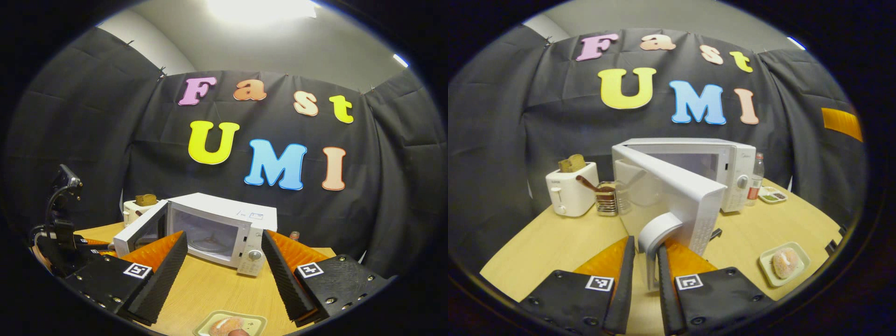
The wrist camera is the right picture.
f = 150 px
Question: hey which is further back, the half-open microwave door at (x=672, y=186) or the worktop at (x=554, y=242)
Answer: the worktop

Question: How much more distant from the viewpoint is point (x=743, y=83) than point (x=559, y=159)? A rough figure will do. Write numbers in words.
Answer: eighteen centimetres

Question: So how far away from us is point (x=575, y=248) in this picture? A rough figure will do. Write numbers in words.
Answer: twenty-nine centimetres

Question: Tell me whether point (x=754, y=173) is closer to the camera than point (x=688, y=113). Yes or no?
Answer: yes

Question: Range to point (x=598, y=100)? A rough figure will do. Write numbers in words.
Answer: seventy-one centimetres

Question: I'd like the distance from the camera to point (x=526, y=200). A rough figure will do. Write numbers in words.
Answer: fifty-seven centimetres

